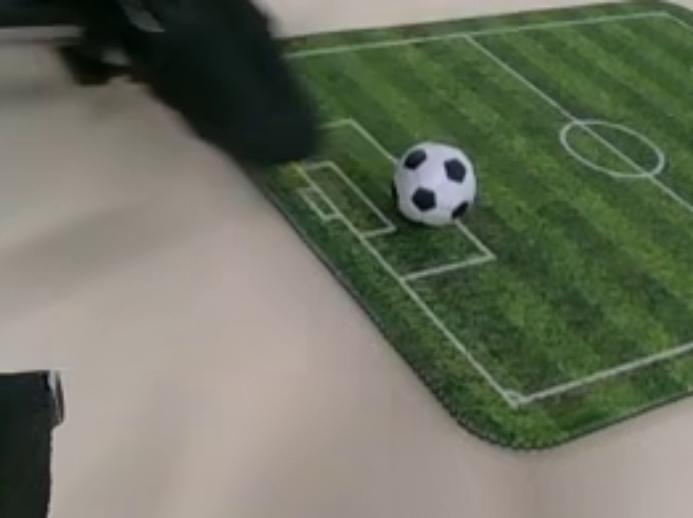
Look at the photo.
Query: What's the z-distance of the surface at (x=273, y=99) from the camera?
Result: The camera is separated from the surface at (x=273, y=99) by 248 mm.
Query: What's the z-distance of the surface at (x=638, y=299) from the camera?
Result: The camera is separated from the surface at (x=638, y=299) by 276 mm.
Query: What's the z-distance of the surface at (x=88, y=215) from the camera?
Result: The camera is separated from the surface at (x=88, y=215) by 284 mm.
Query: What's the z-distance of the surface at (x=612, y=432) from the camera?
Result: The camera is separated from the surface at (x=612, y=432) by 233 mm.
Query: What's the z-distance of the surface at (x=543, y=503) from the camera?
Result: The camera is separated from the surface at (x=543, y=503) by 213 mm.
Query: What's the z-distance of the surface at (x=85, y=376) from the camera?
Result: The camera is separated from the surface at (x=85, y=376) by 232 mm.
